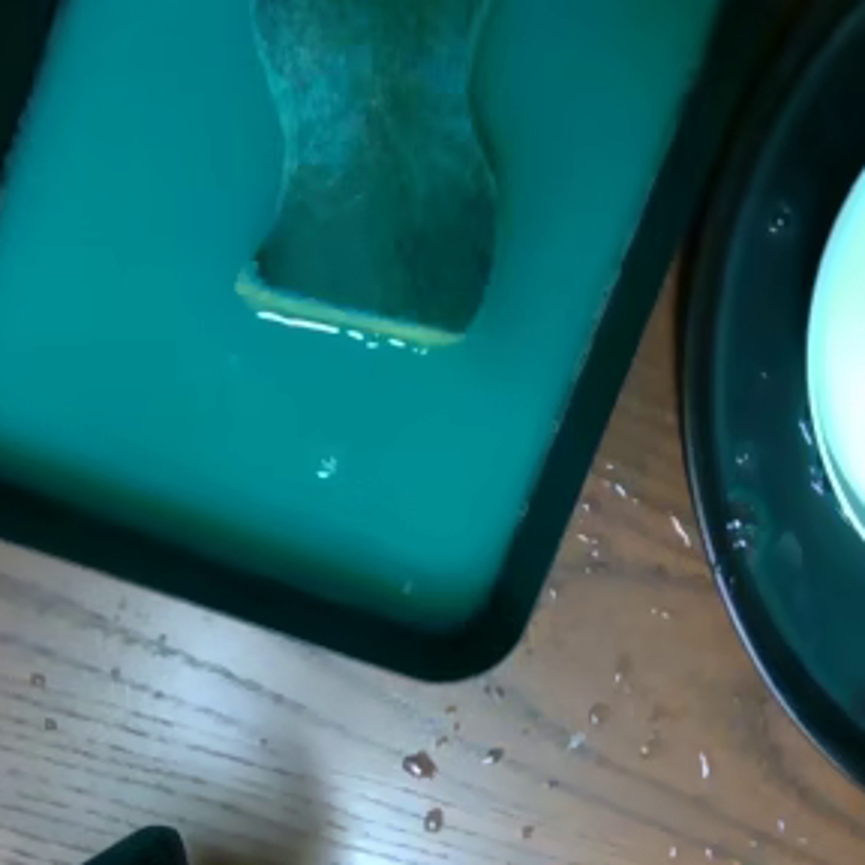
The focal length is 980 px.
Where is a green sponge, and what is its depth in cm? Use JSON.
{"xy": [376, 163], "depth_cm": 26.8}
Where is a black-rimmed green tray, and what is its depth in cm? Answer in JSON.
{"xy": [142, 388], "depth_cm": 28.6}
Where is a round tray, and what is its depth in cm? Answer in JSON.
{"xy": [758, 569], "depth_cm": 32.5}
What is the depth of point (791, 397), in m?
0.321
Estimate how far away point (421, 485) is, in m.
0.305
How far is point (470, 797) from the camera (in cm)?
33.0
